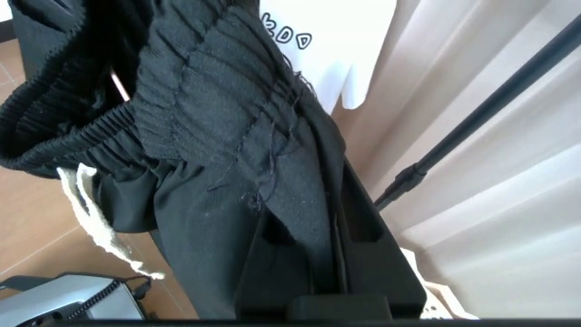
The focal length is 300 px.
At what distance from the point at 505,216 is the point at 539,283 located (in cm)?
24.6

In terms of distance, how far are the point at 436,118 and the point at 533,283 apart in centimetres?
57.4

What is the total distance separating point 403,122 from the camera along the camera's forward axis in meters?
0.824

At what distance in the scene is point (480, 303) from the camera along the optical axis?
3.360 feet

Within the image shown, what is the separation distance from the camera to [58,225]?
40.12 inches

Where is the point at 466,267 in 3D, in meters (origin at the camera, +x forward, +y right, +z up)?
(0.984, 0.603, -0.351)

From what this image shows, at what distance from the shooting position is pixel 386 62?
2.502ft

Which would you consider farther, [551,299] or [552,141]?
[551,299]

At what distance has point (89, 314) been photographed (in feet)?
2.363

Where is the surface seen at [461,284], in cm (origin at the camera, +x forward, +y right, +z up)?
(104.1, 62.2, -43.4)

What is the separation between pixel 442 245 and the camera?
1.007m

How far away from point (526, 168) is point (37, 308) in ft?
3.934

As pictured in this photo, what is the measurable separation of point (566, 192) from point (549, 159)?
87 mm

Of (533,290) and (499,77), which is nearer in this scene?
(499,77)

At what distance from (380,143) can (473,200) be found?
0.306 m

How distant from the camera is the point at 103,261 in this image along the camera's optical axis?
100.1 centimetres

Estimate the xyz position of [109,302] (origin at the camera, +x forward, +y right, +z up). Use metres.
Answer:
(0.743, -0.460, -0.354)

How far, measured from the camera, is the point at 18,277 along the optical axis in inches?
30.03

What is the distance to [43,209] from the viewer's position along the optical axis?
40.67 inches

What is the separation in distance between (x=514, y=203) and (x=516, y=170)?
109 millimetres
